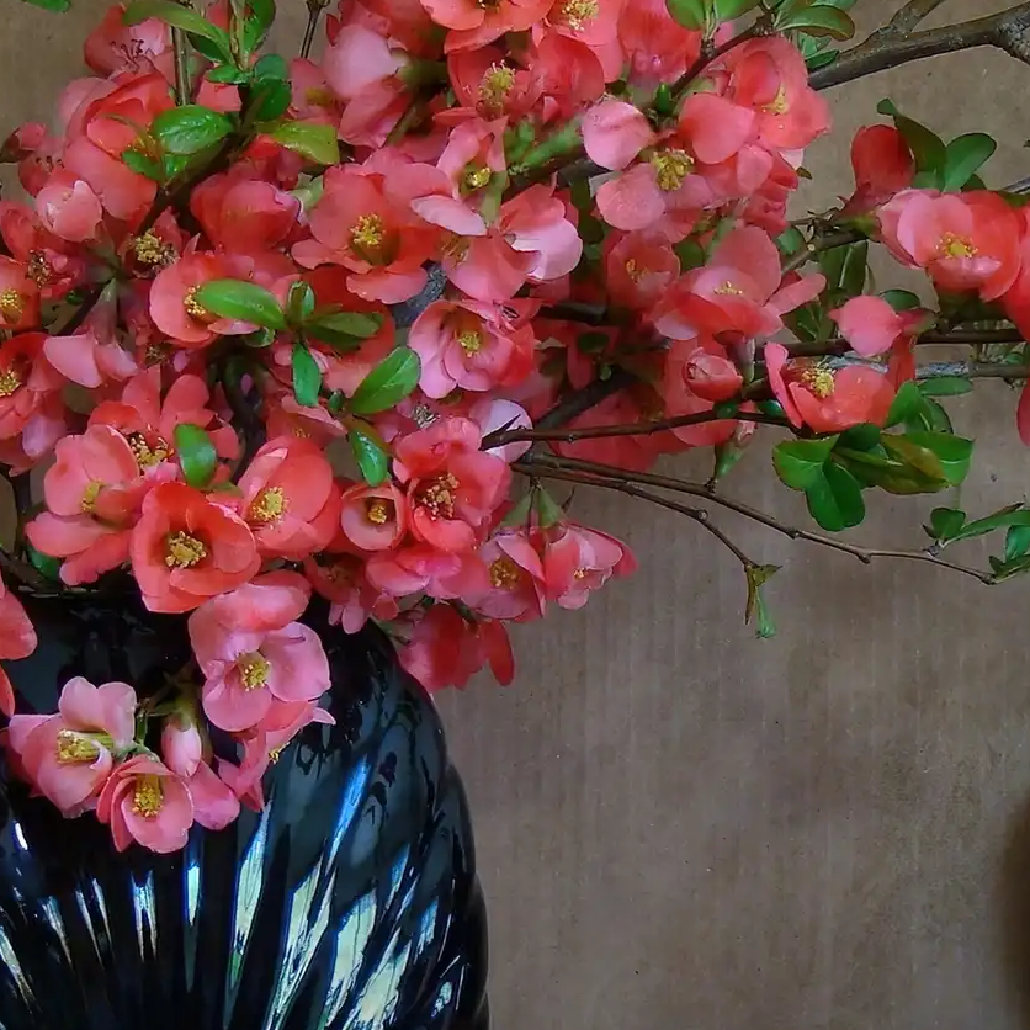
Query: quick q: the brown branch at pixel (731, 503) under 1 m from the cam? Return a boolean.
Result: True
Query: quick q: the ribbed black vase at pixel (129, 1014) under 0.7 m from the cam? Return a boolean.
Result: True
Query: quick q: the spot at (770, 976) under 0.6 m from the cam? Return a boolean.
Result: False
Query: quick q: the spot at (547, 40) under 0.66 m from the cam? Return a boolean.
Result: True
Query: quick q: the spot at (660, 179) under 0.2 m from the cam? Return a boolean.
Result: False
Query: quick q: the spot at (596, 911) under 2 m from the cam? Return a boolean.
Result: True
